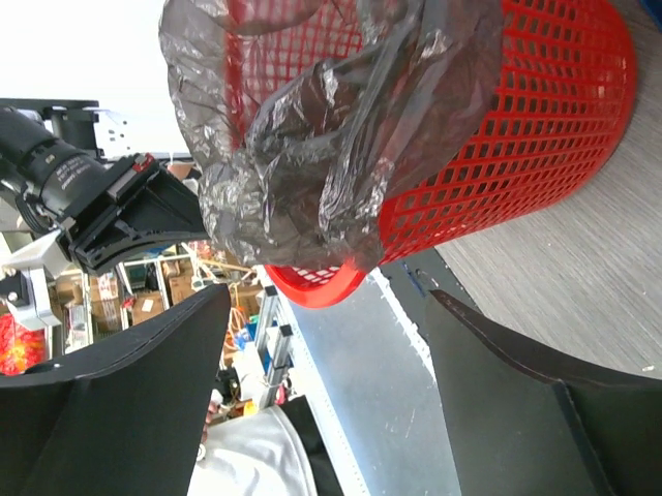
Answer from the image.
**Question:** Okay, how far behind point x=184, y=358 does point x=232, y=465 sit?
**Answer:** The range offset of point x=232, y=465 beyond point x=184, y=358 is 29.9 in.

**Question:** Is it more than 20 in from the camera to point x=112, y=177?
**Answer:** no

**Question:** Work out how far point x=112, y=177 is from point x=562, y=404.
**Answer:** The actual distance between point x=112, y=177 and point x=562, y=404 is close to 13.5 in.

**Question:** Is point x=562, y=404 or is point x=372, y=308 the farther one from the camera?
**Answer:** Comparing point x=372, y=308 and point x=562, y=404, the more distant object is point x=372, y=308.

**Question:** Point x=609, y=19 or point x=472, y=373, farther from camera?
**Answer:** Of point x=609, y=19 and point x=472, y=373, the one farther from the camera is point x=609, y=19.

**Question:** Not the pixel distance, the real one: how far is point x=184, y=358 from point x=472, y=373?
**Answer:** Measured point to point, point x=184, y=358 and point x=472, y=373 are 2.9 in apart.

